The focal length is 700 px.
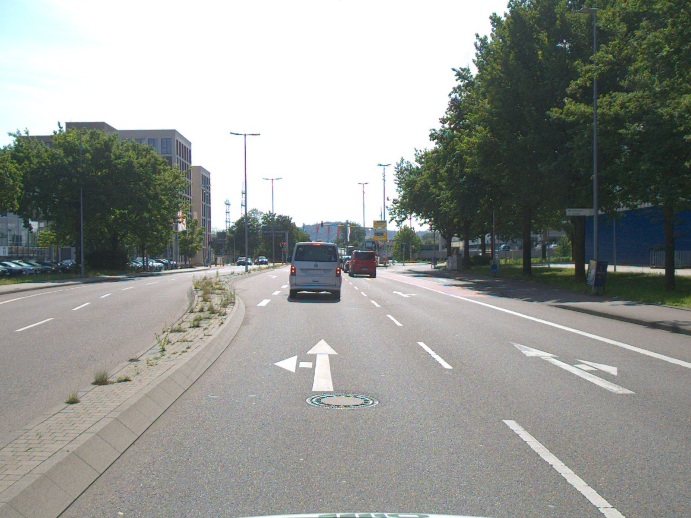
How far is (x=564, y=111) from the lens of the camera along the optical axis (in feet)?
91.9

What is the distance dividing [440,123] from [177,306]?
31.7m

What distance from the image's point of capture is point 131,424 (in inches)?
231

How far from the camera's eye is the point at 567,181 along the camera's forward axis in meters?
34.0

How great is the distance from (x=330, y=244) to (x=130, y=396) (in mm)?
17659

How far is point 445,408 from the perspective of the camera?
7.18 metres

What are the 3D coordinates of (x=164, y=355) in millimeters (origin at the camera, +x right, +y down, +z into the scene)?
(-2432, 1228, 9345)

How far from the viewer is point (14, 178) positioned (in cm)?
3459

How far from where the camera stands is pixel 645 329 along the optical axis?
14.9 m

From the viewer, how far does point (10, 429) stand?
6.20 m

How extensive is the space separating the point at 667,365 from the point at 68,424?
320 inches

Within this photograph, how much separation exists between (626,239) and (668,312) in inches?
1982

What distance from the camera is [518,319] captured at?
679 inches

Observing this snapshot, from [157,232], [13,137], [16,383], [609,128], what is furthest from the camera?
[157,232]

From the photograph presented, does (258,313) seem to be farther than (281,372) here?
Yes

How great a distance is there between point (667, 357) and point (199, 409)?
7.47 m

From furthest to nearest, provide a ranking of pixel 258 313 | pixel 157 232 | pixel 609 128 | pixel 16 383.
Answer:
1. pixel 157 232
2. pixel 609 128
3. pixel 258 313
4. pixel 16 383

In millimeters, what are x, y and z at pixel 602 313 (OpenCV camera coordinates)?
(6963, 1411, 19024)

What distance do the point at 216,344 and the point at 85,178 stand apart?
4392cm

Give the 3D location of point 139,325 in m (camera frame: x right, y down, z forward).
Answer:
(-4.62, 1.41, 15.56)

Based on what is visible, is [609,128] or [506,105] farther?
[506,105]

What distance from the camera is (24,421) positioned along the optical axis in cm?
640

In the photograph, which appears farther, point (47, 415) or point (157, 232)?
point (157, 232)
